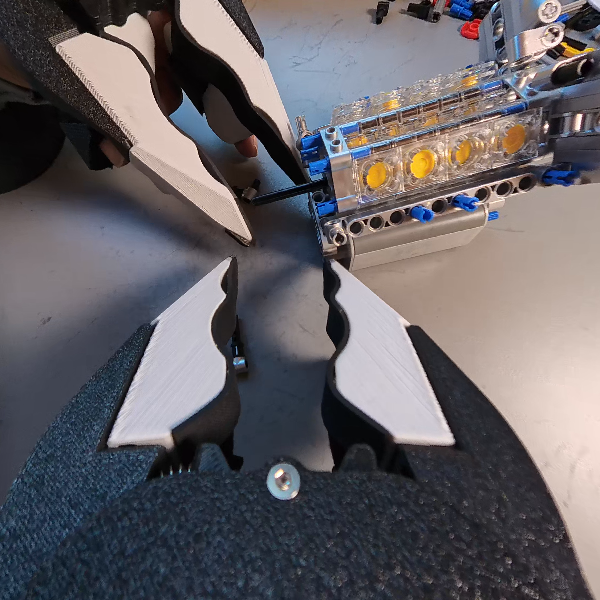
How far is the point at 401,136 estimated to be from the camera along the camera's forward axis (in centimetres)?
11.2

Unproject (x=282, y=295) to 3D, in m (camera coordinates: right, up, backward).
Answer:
(-0.011, 0.003, -0.168)

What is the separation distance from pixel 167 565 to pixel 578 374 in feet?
0.592

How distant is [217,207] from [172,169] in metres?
0.024

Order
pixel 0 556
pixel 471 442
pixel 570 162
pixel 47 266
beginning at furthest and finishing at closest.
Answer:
pixel 47 266, pixel 570 162, pixel 471 442, pixel 0 556

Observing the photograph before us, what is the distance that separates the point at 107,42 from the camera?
10.8cm

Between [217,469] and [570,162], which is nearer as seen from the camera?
[217,469]

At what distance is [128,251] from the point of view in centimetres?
18.3

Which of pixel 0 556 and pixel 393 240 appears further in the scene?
pixel 393 240

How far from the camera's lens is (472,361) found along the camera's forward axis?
150 mm

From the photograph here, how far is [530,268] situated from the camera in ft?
0.530

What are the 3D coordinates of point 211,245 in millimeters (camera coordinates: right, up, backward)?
(-57, 34, -180)

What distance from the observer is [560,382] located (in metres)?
0.145

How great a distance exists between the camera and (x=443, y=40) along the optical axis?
21.2 centimetres

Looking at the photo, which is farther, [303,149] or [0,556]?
[303,149]

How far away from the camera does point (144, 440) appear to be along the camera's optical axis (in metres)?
0.061

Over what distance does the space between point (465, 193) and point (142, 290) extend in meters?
0.174

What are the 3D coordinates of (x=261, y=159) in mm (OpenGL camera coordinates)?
(-28, 96, -196)

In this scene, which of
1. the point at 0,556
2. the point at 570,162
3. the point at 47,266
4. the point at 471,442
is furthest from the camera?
the point at 47,266

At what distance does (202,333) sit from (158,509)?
0.159ft

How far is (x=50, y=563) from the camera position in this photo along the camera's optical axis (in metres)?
0.041

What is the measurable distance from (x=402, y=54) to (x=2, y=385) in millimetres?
341

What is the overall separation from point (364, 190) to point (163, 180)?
0.087 meters
